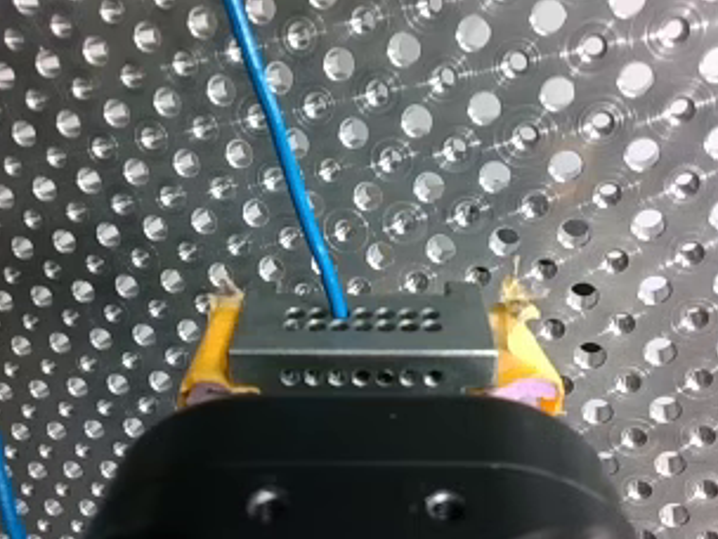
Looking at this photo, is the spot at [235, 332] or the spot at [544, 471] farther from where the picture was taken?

the spot at [235, 332]

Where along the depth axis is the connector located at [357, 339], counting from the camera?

about 0.117 m

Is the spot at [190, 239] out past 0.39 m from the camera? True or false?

false

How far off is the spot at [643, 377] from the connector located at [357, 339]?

about 0.136 m

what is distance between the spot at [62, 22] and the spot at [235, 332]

about 0.163 m

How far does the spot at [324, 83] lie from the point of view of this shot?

about 0.214 m

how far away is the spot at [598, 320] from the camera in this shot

about 0.216 m

